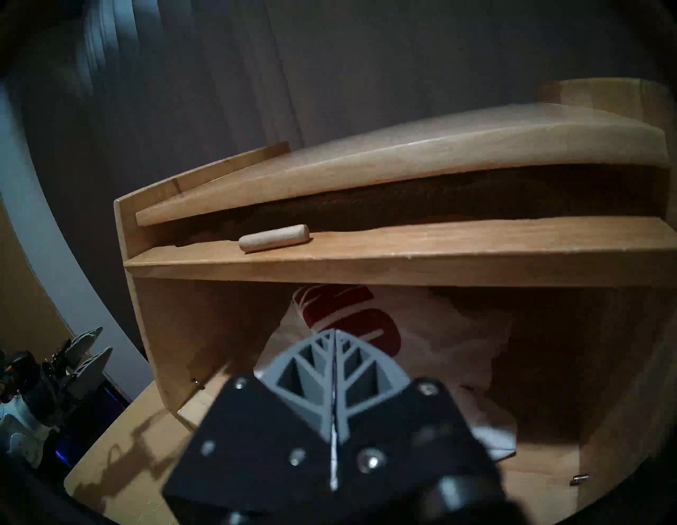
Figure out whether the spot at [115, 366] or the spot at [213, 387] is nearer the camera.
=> spot at [213, 387]
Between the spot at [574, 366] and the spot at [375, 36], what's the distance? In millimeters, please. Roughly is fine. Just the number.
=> 946
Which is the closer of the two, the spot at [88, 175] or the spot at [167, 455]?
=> spot at [167, 455]
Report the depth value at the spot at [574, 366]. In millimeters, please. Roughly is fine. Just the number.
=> 173
